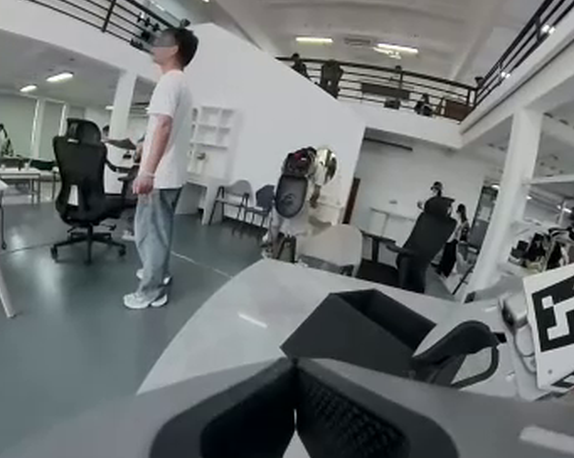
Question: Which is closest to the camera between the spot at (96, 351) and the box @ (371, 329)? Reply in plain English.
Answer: For the spot at (96, 351) versus the box @ (371, 329), closer to the camera is the box @ (371, 329).

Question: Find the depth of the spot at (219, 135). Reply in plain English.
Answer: Relative to the camera, the spot at (219, 135) sits at a depth of 13.4 feet.

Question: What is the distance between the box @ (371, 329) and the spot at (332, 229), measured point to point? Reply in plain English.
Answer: The segment joining the box @ (371, 329) and the spot at (332, 229) has a length of 4.5 feet.

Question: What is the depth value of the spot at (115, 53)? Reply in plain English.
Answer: Looking through the camera, the spot at (115, 53) is about 11.0 feet away.

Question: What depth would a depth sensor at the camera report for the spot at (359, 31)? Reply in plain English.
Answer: In this image, the depth of the spot at (359, 31) is roughly 21.4 feet.

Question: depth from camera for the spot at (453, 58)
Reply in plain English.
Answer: The spot at (453, 58) is at a depth of 20.3 feet.

